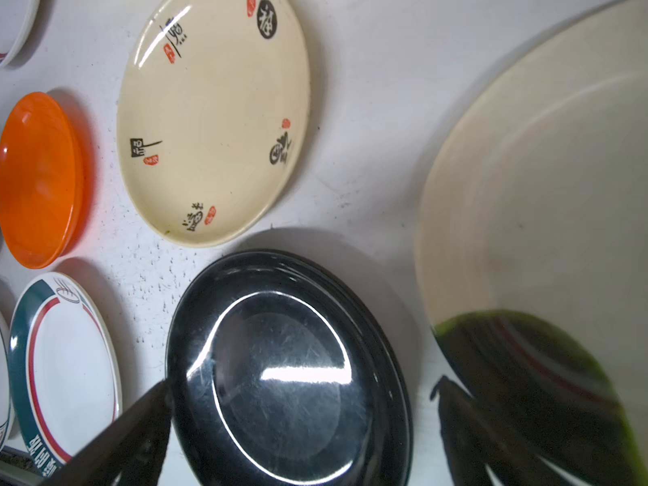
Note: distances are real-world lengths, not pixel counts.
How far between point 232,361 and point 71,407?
0.210 metres

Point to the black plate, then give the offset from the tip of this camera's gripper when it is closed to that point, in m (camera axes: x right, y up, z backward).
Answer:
[288, 370], offset (-0.012, -0.017, -0.056)

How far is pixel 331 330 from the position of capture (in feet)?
0.454

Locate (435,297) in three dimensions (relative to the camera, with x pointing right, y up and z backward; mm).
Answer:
(45, -21, -116)

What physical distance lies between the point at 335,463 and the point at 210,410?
0.080 m

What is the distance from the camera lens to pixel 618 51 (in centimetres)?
10.1

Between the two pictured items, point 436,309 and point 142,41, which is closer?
point 436,309

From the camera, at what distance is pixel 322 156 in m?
0.147

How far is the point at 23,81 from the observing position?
26.7cm

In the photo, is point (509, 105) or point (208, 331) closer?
point (509, 105)

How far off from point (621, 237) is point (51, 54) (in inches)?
17.04

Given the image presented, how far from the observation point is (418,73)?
129 mm

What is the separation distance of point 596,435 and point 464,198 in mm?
91

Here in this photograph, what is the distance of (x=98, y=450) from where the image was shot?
0.062 meters

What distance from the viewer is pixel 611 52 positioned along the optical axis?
101 mm

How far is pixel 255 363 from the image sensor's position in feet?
0.517

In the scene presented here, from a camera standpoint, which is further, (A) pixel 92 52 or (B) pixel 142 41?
(A) pixel 92 52

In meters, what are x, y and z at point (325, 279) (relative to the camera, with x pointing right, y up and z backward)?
(0.000, -0.016, -0.134)
